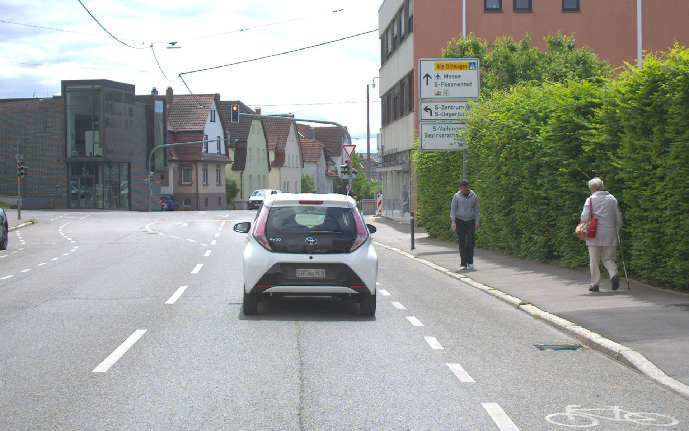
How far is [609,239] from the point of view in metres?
16.8

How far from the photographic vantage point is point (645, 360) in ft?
35.0

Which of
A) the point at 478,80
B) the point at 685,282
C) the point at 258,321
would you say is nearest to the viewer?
the point at 258,321

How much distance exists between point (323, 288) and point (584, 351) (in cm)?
332

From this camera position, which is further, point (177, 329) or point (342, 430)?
point (177, 329)

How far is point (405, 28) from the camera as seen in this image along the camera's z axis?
55.5 m

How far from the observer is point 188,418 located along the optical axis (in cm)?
830

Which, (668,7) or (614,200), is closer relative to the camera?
(614,200)

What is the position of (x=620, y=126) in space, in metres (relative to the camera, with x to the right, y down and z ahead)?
(4.13, -1.24, 18.29)

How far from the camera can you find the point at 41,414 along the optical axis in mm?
8395

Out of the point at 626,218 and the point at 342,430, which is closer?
the point at 342,430

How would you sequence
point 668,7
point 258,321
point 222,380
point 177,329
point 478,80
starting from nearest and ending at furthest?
point 222,380, point 177,329, point 258,321, point 478,80, point 668,7

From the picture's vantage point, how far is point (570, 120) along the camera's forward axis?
2097 centimetres

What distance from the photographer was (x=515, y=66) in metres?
33.3

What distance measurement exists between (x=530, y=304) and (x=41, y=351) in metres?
6.94

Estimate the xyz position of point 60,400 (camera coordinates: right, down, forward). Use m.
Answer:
(-2.06, 1.37, 8.98)

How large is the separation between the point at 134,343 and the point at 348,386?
3.17 m

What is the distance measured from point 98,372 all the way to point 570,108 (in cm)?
1217

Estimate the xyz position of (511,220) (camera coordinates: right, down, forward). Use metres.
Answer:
(3.52, 0.19, 25.59)

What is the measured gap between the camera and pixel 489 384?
391 inches

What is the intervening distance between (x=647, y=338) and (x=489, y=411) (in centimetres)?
390

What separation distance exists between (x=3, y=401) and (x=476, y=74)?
2264cm

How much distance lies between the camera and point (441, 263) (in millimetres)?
25501
